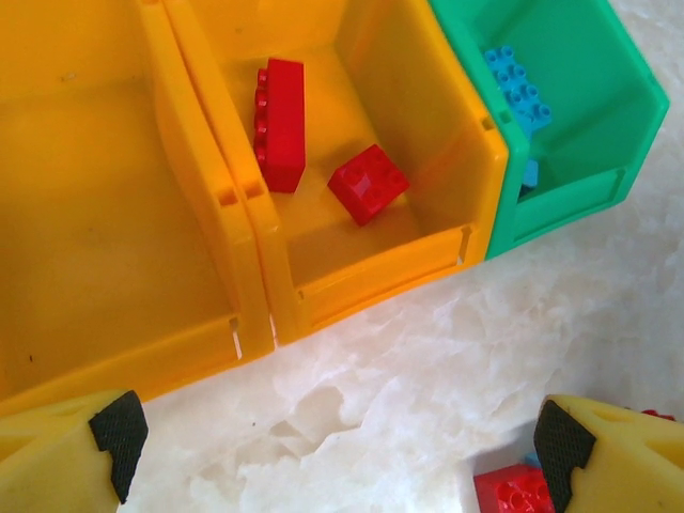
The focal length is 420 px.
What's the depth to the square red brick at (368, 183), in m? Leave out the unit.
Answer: 0.231
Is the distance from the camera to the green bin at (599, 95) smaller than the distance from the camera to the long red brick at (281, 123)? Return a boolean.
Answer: False
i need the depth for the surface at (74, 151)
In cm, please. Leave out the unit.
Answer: 21.4
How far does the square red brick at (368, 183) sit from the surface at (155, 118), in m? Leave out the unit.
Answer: 0.122
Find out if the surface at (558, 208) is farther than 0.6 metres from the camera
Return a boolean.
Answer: False
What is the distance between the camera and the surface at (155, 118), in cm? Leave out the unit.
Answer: 23.0
